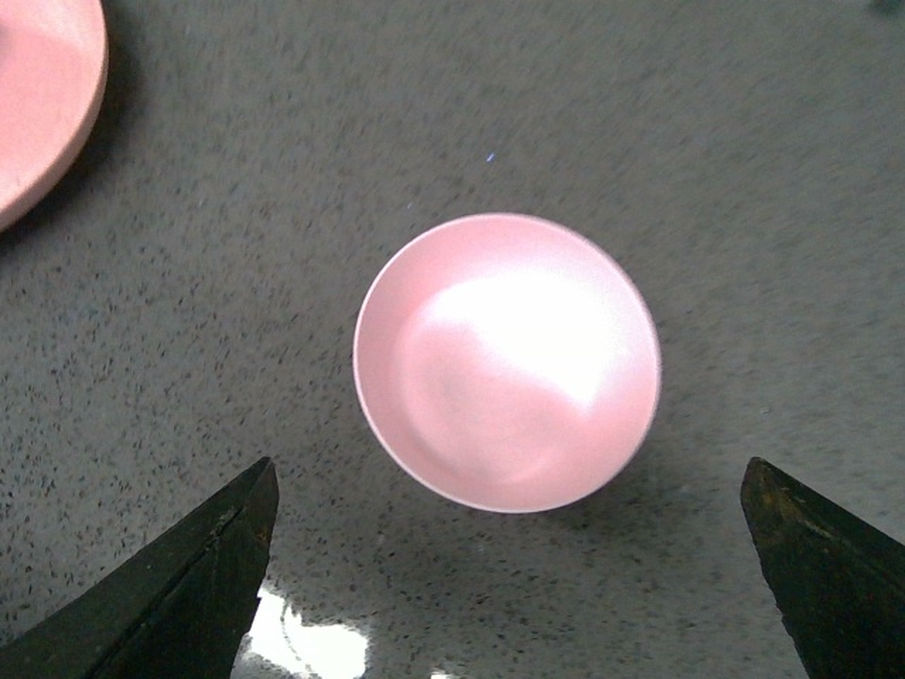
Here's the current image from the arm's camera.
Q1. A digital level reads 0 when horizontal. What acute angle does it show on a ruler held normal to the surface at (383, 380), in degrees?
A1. 27°

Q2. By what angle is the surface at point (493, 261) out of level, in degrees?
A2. 62°

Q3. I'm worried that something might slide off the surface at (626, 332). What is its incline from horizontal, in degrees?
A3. 65°

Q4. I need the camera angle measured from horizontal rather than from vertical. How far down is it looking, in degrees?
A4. 71°

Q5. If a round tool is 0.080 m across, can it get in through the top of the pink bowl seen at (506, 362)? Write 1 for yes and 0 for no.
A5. 1

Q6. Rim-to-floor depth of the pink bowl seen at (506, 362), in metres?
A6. 0.042 m

